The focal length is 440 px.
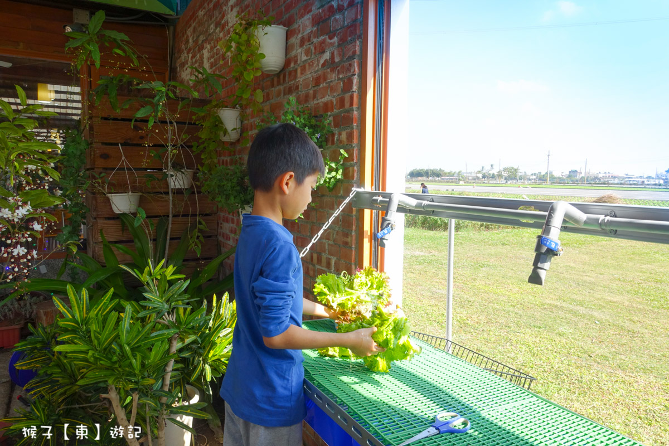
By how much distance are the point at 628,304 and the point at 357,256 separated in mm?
1094

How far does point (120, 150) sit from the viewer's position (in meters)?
3.46

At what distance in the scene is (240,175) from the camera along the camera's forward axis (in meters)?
2.64

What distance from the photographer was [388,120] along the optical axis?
6.74 ft

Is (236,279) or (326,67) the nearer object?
(236,279)

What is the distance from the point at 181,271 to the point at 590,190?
312cm

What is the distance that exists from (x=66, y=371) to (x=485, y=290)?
6.78 ft

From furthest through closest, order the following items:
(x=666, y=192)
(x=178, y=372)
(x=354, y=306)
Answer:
1. (x=178, y=372)
2. (x=354, y=306)
3. (x=666, y=192)

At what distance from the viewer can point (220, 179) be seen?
2.66 m

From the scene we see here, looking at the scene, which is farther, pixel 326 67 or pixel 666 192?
pixel 326 67

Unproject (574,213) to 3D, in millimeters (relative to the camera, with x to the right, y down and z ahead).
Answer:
(598, -23, 1088)

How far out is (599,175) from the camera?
4.55ft

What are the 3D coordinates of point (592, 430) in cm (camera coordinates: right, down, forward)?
(63, 51, 107)

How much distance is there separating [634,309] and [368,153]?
1.19 metres

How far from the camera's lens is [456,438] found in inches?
40.7

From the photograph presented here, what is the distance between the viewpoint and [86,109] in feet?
12.2

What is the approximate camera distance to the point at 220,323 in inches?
92.2

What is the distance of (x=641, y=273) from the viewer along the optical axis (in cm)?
131

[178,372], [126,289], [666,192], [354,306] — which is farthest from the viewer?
[126,289]

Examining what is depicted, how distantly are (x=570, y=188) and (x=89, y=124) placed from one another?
11.4 feet

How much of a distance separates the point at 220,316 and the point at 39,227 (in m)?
1.53

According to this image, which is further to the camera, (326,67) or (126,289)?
(126,289)

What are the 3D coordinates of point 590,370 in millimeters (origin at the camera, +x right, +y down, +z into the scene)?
(837, 482, 1426)
